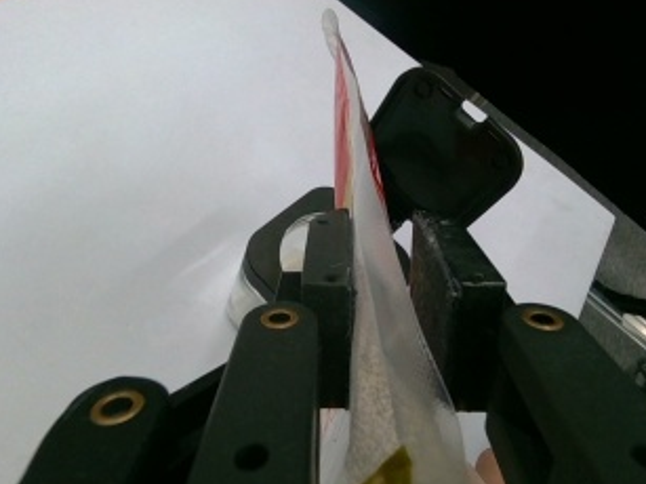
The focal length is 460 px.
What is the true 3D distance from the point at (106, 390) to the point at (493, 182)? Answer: 18.4 cm.
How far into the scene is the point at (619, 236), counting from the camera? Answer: 147.0 cm.
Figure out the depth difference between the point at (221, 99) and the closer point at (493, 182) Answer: 16.1 cm.
